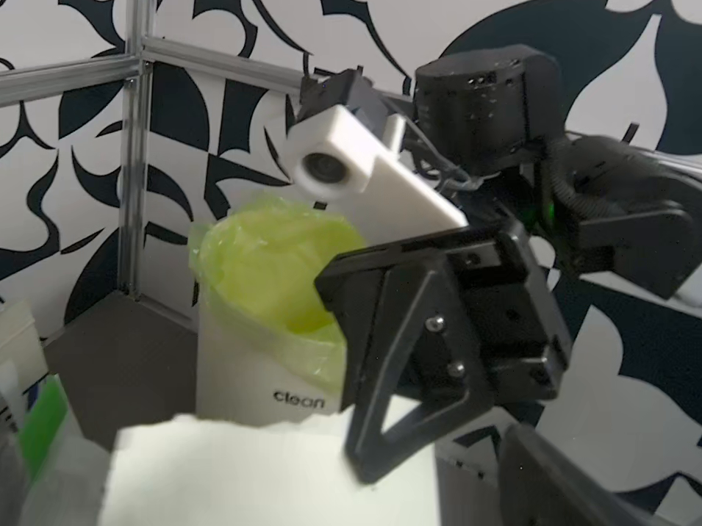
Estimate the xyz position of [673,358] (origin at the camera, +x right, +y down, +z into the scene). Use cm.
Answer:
(38.6, 10.1, 73.8)

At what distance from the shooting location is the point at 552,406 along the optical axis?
31.97 inches

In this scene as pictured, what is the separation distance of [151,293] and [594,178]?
2.771 ft

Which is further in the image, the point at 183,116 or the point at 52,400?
the point at 183,116

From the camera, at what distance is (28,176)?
634 millimetres

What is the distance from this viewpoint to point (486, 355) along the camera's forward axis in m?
0.241

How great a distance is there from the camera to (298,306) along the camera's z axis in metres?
0.732

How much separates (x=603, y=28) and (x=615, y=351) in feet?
1.274

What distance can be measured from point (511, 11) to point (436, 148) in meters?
0.423

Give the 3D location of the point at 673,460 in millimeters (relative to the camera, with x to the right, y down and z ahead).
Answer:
(404, 231, 796)

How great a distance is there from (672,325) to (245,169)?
0.597 meters

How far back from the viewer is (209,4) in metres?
0.690

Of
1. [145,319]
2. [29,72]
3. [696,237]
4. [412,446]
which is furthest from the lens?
[145,319]

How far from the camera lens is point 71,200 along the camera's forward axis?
0.737 meters

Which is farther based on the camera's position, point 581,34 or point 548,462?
point 581,34

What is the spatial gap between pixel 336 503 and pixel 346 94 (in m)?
0.143

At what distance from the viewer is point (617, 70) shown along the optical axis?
0.612 meters

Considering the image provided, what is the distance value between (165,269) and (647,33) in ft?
2.614

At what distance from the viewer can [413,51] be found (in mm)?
652

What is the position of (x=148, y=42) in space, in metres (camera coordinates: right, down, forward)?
(-0.330, -0.338, 0.722)

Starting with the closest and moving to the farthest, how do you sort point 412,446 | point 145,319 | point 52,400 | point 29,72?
point 412,446 → point 52,400 → point 29,72 → point 145,319

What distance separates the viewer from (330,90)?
0.668ft
